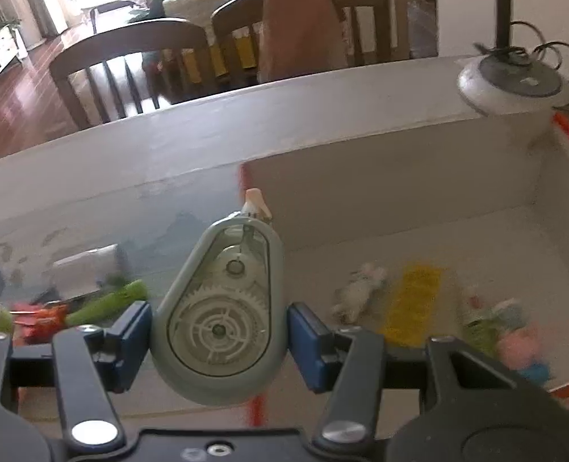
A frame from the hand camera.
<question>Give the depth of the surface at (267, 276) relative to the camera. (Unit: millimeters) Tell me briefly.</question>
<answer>The distance from the camera to the surface at (267, 276) is 134 millimeters.</answer>
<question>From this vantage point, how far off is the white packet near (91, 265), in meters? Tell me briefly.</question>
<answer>The white packet near (91, 265) sits 0.357 meters from the camera.</answer>
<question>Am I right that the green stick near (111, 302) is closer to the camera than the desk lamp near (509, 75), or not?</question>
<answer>yes</answer>
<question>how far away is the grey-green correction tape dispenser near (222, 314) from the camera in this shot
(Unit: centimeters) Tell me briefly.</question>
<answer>The grey-green correction tape dispenser near (222, 314) lies at roughly 12.6 centimeters from the camera.</answer>
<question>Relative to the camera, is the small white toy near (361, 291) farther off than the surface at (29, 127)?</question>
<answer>no</answer>
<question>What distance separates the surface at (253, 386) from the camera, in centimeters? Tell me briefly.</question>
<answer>Relative to the camera, the surface at (253, 386) sits at a depth of 11.8 centimeters.</answer>
